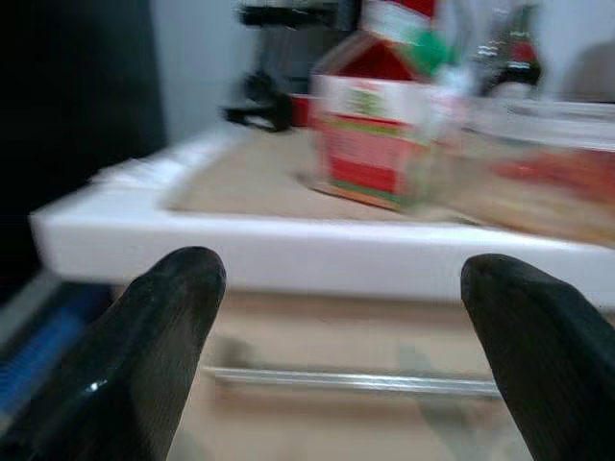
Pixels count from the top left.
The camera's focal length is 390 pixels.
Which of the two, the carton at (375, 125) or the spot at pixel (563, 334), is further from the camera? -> Farther: the carton at (375, 125)
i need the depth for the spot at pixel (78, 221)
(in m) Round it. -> It's roughly 0.21 meters from the lens.
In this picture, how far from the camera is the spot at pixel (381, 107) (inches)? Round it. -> I'd estimate 8 inches.
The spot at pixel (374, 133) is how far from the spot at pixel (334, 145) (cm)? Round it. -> About 3 centimeters.
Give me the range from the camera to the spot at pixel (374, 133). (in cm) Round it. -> I'd estimate 22 centimeters.
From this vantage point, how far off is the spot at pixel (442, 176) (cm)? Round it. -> I'd estimate 22 centimeters.
